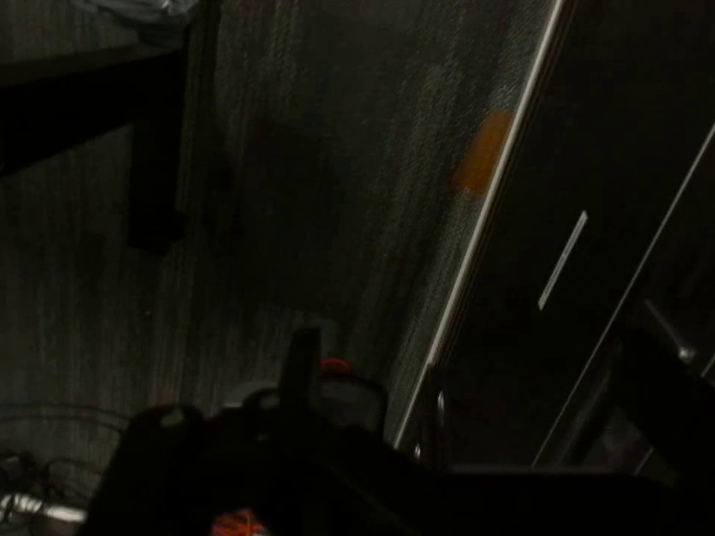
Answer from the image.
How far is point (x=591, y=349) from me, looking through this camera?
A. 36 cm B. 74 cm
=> A
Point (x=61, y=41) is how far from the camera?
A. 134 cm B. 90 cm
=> B
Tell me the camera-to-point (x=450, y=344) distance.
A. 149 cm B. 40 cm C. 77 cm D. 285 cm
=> C
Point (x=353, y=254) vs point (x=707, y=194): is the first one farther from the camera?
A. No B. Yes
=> B
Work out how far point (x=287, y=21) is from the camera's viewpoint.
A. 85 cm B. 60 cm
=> A
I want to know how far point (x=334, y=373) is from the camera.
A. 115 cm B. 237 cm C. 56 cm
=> A
